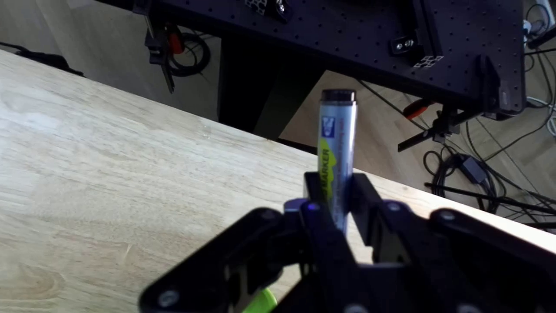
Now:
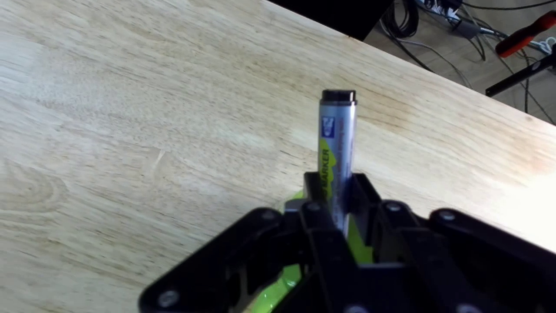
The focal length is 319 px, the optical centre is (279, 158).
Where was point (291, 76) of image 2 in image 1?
[223, 176]
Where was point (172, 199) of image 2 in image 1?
[138, 279]
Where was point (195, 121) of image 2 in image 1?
[153, 219]
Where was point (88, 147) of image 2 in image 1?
[77, 247]
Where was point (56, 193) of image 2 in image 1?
[56, 284]
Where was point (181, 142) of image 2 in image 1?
[143, 236]
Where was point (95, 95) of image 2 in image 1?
[79, 208]
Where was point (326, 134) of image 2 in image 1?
moved
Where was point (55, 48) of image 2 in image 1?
[48, 176]
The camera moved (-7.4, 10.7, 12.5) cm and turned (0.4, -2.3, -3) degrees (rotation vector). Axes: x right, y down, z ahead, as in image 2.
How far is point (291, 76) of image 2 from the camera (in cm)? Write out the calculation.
In image 1: (223, 176)
Lens distortion: small
With the camera's turn undone = (223, 176) rotated by (-0.4, 2.3, 3) degrees = (235, 176)
Parallax in y = 176 - 76 = 100 px
Pixels from centre = 176 - 158 = 18 px
Depth = (focal length × move down - pixels from centre × move ahead) / parallax = (319 × 10.7 - 18 × 12.5) / 100 = (3413.3 - 225) / 100 = 3188.3 / 100 = 31.9 cm
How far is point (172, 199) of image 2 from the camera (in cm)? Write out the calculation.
In image 1: (138, 279)
Lens distortion: small
With the camera's turn undone = (138, 279) rotated by (-0.4, 2.3, 3) degrees = (147, 272)
Parallax in y = 272 - 199 = 73 px
Pixels from centre = 272 - 158 = 114 px
Depth = (focal length × move down - pixels from centre × move ahead) / parallax = (319 × 10.7 - 114 × 12.5) / 73 = (3413.3 - 1425) / 73 = 1988.3 / 73 = 27.2 cm
